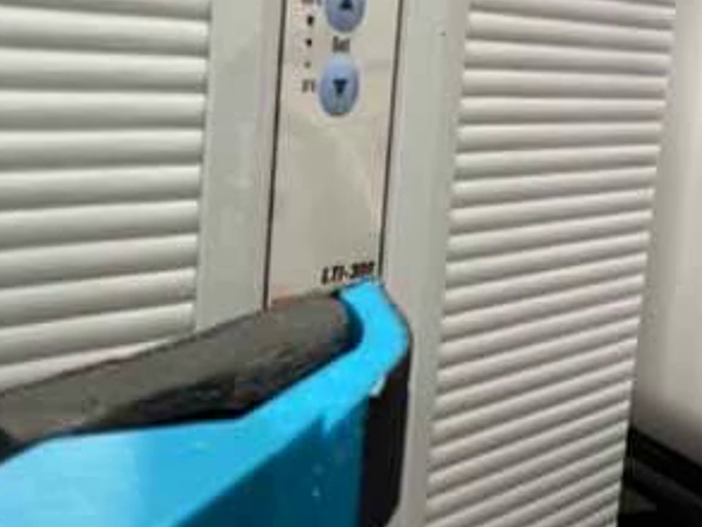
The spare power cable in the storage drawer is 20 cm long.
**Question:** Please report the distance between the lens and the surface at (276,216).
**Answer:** around 22.3 centimeters

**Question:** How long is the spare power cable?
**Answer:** The spare power cable is 20 cm long.

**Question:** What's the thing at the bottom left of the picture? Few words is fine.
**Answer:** A blue and black gripper jaw

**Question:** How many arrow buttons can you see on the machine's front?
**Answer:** There are two arrow buttons in view.

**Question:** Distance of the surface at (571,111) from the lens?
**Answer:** around 29.0 centimeters

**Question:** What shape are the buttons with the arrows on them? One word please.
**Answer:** Oval

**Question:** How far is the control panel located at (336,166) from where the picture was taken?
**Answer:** around 23.3 centimeters

